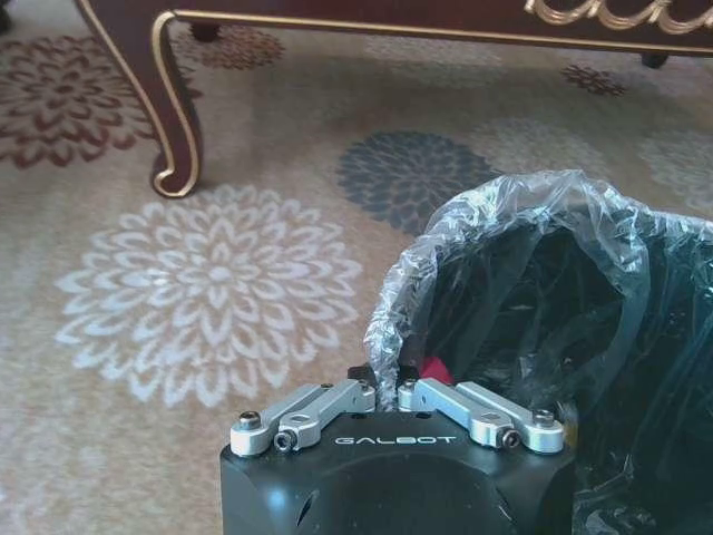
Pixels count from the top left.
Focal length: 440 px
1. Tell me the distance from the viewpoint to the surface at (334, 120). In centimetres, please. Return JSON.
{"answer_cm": 105.9}
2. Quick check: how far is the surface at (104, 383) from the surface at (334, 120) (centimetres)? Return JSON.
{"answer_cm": 76.3}
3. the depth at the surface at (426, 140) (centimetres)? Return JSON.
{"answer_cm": 104.9}
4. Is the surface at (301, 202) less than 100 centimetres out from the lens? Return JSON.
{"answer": true}
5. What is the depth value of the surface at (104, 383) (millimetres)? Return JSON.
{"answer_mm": 563}
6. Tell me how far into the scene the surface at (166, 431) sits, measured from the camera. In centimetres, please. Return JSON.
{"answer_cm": 53.2}
